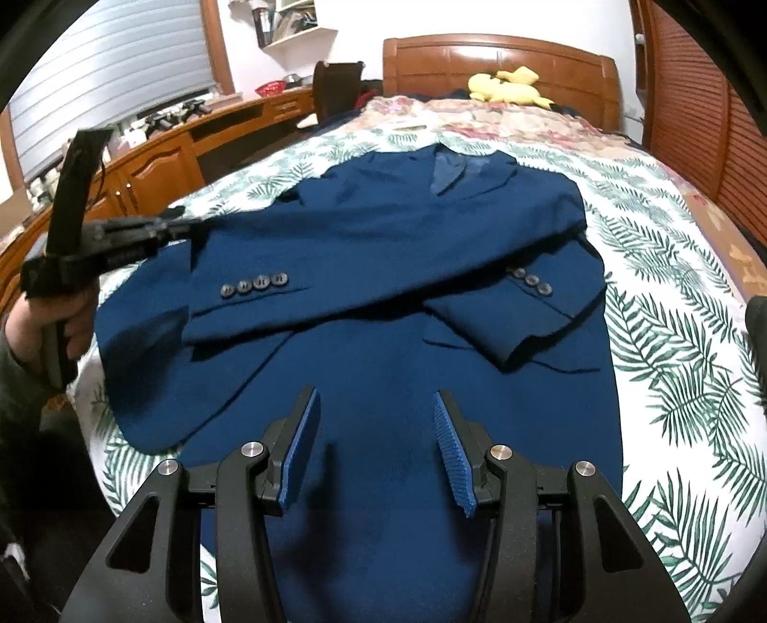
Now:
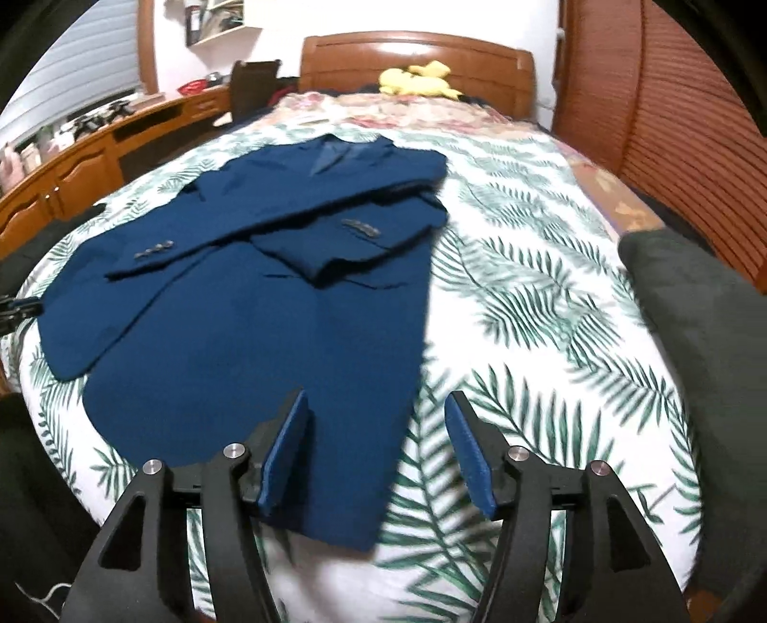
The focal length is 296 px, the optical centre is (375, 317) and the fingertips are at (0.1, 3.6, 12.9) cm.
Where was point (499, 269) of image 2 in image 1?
[660, 340]
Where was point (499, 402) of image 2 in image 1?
[673, 514]
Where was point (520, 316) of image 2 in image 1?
[683, 404]
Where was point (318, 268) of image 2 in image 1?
[511, 348]
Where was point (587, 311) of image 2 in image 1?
[725, 391]
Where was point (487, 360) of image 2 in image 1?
[666, 467]
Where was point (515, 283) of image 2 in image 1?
[675, 361]
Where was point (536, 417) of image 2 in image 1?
[690, 522]
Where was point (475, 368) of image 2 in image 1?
[659, 479]
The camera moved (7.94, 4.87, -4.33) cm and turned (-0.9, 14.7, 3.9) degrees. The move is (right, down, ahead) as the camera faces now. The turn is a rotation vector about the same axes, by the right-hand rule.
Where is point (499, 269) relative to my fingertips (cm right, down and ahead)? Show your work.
In image 1: (660, 340)
Lens distortion: too large to triangulate
Depth by eye ≈ 26.9 cm
Right of the camera ≈ 12.1 cm
Down from the camera ≈ -4.7 cm
From the fingertips = (right, down, depth) − fingertips = (12.1, -4.7, 26.9) − (0.1, 3.6, 12.9) = (12.0, -8.3, 14.0) cm
Between the fingers? no
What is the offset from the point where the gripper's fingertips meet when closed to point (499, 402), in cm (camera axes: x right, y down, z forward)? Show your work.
In image 1: (673, 514)
Lens distortion: too large to triangulate
Depth by eye ≈ 15.6 cm
Right of the camera ≈ 7.2 cm
Down from the camera ≈ 4.9 cm
From the fingertips = (right, down, depth) − fingertips = (7.2, 4.9, 15.6) − (0.1, 3.6, 12.9) = (7.1, 1.3, 2.7) cm
Between the fingers? no
